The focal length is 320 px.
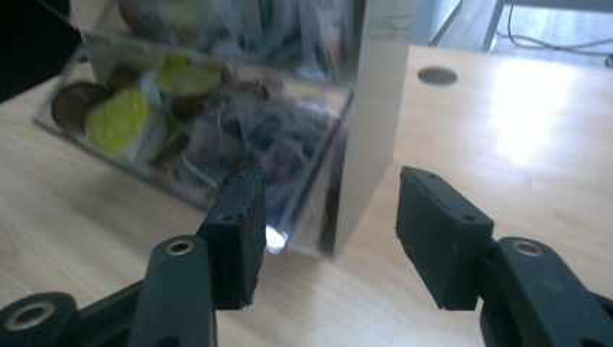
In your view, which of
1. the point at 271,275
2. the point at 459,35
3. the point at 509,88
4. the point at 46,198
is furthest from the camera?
the point at 459,35

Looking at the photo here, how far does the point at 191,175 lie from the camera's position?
0.20 meters

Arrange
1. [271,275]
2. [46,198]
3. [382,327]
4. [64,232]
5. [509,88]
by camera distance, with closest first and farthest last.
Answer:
[382,327] < [271,275] < [64,232] < [46,198] < [509,88]

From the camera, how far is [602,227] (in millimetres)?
236

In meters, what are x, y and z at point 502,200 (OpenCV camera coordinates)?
(0.165, 0.023, 0.262)

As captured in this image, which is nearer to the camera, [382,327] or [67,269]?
[382,327]

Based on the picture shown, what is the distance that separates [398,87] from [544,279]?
0.685 ft

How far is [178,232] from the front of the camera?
0.881 ft

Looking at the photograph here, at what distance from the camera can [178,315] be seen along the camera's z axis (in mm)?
49

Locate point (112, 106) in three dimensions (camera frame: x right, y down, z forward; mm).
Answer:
(-149, -51, 240)

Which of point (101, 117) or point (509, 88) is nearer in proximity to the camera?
point (101, 117)

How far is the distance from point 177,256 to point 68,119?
275 mm

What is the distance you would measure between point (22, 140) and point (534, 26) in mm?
2384

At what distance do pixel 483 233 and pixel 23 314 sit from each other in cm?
8.9

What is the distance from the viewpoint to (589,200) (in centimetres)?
25.5

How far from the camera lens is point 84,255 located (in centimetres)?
26.0

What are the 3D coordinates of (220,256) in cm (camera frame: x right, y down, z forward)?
(-2.0, 1.9, 7.2)

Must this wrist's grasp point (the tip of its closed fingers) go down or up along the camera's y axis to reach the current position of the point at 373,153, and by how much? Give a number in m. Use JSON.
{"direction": "up", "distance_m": 0.021}

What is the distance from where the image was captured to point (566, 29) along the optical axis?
5.856 ft

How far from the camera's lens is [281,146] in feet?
0.71

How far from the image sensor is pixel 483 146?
12.17 inches

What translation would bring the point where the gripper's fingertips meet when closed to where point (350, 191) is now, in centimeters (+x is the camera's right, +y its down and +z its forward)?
(2.2, 0.6, 10.3)

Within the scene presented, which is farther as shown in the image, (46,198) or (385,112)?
(46,198)

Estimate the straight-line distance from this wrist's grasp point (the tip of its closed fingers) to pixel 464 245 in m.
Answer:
0.05

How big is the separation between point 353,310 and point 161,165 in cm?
16.2

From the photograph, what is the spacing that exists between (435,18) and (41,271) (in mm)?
1976

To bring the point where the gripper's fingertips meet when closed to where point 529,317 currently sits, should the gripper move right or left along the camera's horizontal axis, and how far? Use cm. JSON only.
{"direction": "right", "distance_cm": 2.8}
